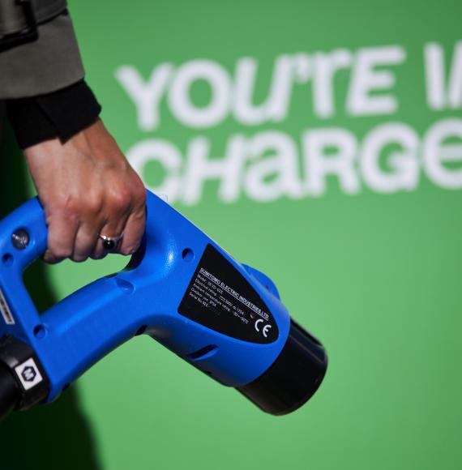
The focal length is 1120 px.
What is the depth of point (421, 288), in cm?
120.9
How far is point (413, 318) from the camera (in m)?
1.210
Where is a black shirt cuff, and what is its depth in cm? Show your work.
Location: (53, 114)
Opposite edges: (11, 126), (97, 102)
Size in the image = √((97 - 11)² + (126 - 102)²) = 89 px
Actual size ≈ 6.3 cm
Depth = focal length × actual size / size in the image = 1120 × 6.3 / 89 = 79.3 cm
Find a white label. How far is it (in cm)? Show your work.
Location: (28, 373)
Opposite edges: (24, 361), (32, 387)
Size in the image = √((32 - 24)² + (387 - 361)²) = 27 px
Actual size ≈ 1.9 cm
Depth = focal length × actual size / size in the image = 1120 × 1.9 / 27 = 78.8 cm
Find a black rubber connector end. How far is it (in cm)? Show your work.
Location: (290, 374)
Opposite edges: (262, 409), (318, 340)
Size in the image = √((318 - 262)² + (409 - 340)²) = 89 px
Actual size ≈ 7.7 cm
Depth = focal length × actual size / size in the image = 1120 × 7.7 / 89 = 96.9 cm
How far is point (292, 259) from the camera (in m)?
1.230
